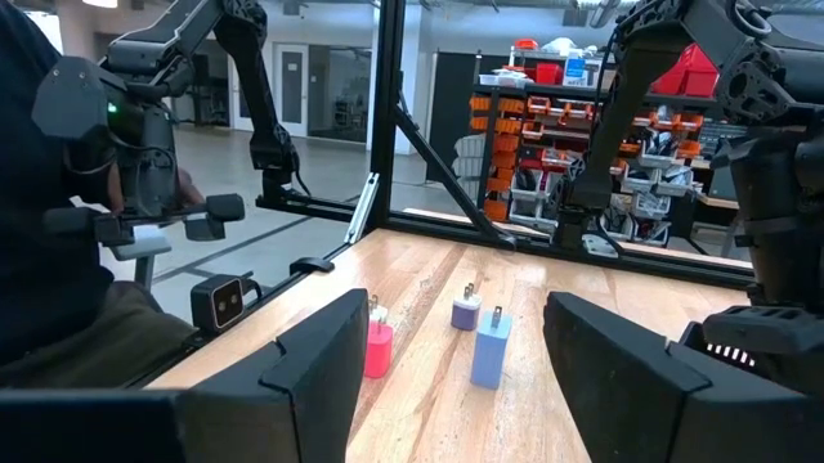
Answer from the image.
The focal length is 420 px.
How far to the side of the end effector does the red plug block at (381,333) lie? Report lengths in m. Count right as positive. -0.040
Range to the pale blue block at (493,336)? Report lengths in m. 0.373
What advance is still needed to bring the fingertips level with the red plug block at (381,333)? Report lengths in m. 0.237
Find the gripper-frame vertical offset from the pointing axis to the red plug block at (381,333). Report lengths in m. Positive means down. 0.170
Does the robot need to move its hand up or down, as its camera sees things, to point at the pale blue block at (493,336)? down
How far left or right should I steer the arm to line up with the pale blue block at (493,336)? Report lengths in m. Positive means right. 0.061
